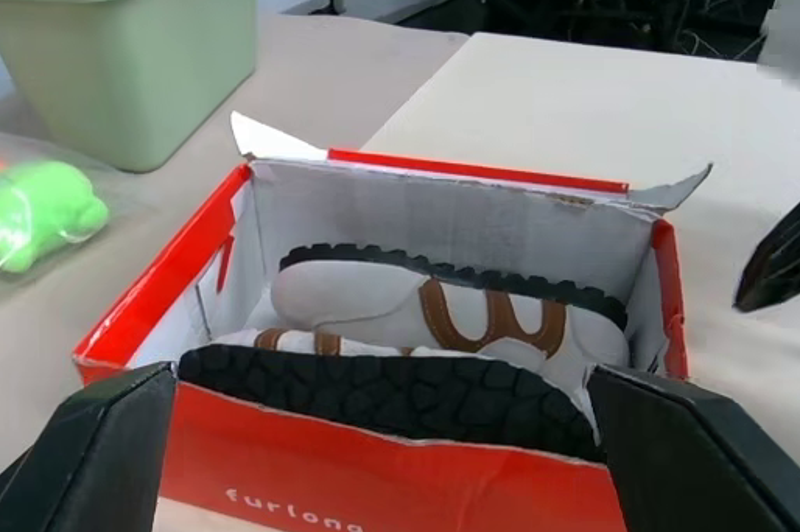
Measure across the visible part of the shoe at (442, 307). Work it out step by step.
Real size: about 15.1 cm
Edges: (283, 261), (627, 361)
Size in the image = sqrt((627 - 283)^2 + (361 - 261)^2) = 358 px
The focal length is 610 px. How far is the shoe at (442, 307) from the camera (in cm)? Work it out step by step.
Distance from the camera = focal length * real size / size in the image = 610 * 15.1 / 358 = 25.7 cm
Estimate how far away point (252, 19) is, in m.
0.579
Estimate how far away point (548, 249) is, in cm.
27.6
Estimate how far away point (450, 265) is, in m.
0.275
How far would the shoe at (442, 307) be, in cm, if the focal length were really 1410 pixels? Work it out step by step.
Distance from the camera = focal length * real size / size in the image = 1410 * 15.1 / 358 = 59.5 cm
